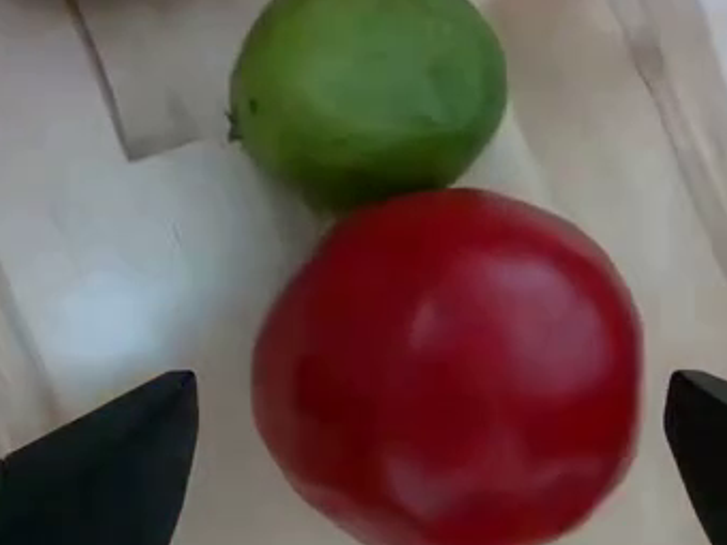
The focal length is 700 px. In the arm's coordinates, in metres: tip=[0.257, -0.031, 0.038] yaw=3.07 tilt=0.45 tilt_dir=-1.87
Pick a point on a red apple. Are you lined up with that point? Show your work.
Red apple: pixel (447, 372)
Spot straight below the gripper: (452, 407)
Error right in the image ≈ -0.002 m
Error up in the image ≈ 0.006 m
Image right, in the arm's axes = (cos(yaw), sin(yaw)) = (cos(3.07), sin(3.07)) = (-0.997, 0.072)
Image up, in the arm's axes = (-sin(yaw), cos(yaw)) = (-0.072, -0.997)
Move = error right × image right + error up × image up = -0.002 × (-0.997, 0.072) + 0.006 × (-0.072, -0.997) = (0.002, -0.006) m
Target = tip + move = (0.257, -0.031) + (0.002, -0.006) = (0.259, -0.037) m
Distance to move = √(0.002² + (-0.006)²) = 0.006 m
Lined up (within 0.02 m)? 0.006 < 0.02, so yes
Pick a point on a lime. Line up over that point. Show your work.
Lime: pixel (368, 84)
Spot straight below the gripper: (452, 407)
Error right in the image ≈ -0.012 m
Error up in the image ≈ 0.054 m
Image right, in the arm's axes = (cos(yaw), sin(yaw)) = (cos(3.07), sin(3.07)) = (-0.997, 0.072)
Image up, in the arm's axes = (-sin(yaw), cos(yaw)) = (-0.072, -0.997)
Move = error right × image right + error up × image up = -0.012 × (-0.997, 0.072) + 0.054 × (-0.072, -0.997) = (0.008, -0.055) m
Target = tip + move = (0.257, -0.031) + (0.008, -0.055) = (0.265, -0.086) m
Distance to move = √(0.008² + (-0.055)²) = 0.056 m
Lined up before moving (within 0.02 m)? 0.056 ≥ 0.02, so no
